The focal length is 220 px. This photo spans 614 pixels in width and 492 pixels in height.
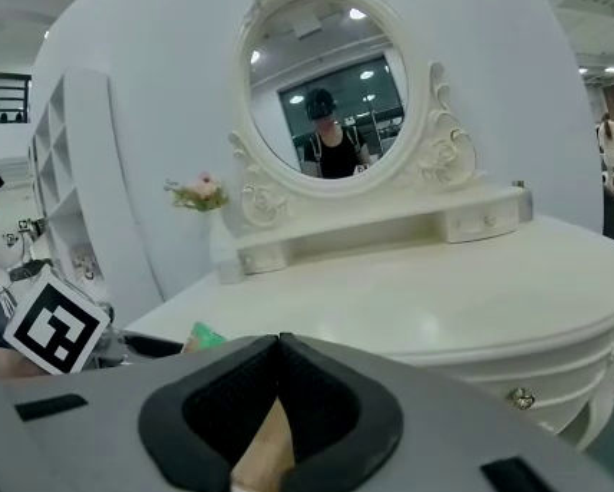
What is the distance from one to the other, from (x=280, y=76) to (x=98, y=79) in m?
1.017

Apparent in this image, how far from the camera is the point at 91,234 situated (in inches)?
25.10

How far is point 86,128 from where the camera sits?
1.946ft

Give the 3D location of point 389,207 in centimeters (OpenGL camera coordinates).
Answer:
(19.5, 8.9, -49.6)

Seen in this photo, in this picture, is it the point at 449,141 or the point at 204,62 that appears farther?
the point at 204,62

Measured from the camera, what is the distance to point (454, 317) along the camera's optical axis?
0.759 feet

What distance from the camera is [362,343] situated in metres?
0.241

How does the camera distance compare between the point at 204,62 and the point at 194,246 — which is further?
the point at 194,246

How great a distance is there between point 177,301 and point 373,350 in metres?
0.482

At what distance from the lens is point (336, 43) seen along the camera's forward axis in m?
0.452

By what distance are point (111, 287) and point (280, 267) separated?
0.786m

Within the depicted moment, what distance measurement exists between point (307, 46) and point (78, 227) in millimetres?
1616

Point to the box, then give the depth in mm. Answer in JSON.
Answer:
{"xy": [202, 334], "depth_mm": 224}

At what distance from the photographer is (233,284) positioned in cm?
52.5

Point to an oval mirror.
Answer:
(322, 91)

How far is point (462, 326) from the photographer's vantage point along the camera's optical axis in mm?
214

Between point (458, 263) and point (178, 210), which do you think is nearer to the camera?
point (458, 263)

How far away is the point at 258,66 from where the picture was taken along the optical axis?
512mm

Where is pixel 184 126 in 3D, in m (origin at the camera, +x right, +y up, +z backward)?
(-0.432, 0.425, -0.630)
